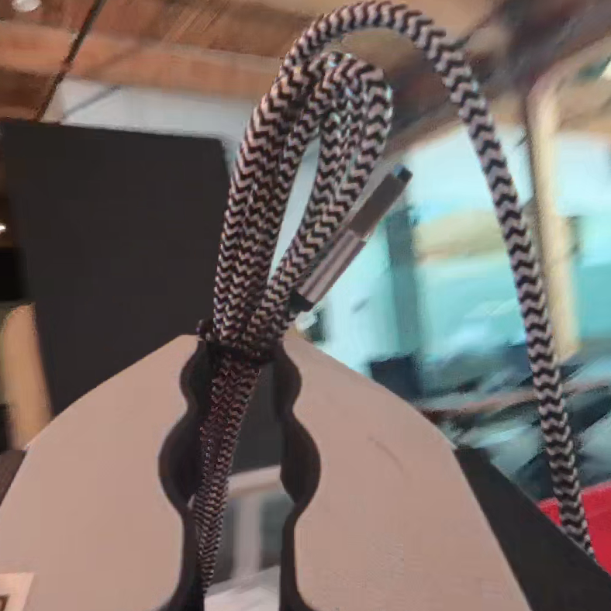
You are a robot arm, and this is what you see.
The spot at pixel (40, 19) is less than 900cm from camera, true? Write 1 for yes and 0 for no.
1
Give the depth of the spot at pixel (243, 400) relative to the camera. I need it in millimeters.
About 143mm
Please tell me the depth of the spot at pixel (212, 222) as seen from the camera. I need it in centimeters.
About 77.4cm
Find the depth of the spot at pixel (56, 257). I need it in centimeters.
About 64.7cm
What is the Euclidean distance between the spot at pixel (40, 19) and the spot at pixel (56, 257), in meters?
About 4.305m
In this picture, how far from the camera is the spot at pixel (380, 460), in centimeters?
About 9.9cm
